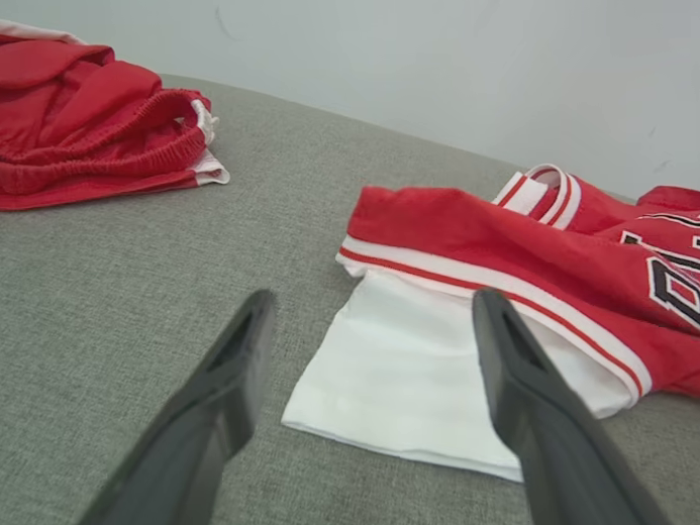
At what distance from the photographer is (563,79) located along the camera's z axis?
550 mm

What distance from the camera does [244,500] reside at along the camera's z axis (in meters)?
0.163

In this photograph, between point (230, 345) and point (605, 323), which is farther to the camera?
point (605, 323)

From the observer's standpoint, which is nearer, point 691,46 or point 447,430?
point 447,430

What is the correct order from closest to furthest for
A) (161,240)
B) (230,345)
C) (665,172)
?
(230,345) < (161,240) < (665,172)

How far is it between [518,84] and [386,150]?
269 mm

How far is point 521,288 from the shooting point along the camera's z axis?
21.3 centimetres

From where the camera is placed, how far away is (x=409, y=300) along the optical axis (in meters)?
0.216

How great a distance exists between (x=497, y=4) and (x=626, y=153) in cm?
23.5

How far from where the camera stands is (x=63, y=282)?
0.215 metres

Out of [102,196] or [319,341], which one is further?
[102,196]

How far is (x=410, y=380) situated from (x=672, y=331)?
0.394 feet

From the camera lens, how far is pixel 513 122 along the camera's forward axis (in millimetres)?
583

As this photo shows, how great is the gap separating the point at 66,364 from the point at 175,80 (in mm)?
388

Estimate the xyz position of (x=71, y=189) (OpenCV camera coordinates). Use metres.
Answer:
(-0.143, -0.038, 0.255)

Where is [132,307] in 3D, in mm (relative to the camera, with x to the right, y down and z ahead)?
(-91, 19, 210)

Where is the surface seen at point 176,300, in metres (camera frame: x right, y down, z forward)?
(-0.075, 0.016, 0.216)

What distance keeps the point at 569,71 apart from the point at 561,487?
582 millimetres

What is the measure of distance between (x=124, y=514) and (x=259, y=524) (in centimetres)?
10.9

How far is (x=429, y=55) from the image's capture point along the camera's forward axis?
0.562 meters

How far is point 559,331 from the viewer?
0.665 feet

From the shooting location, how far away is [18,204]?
0.245 metres

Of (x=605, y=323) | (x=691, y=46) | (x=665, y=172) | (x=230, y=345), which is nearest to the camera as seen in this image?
(x=230, y=345)
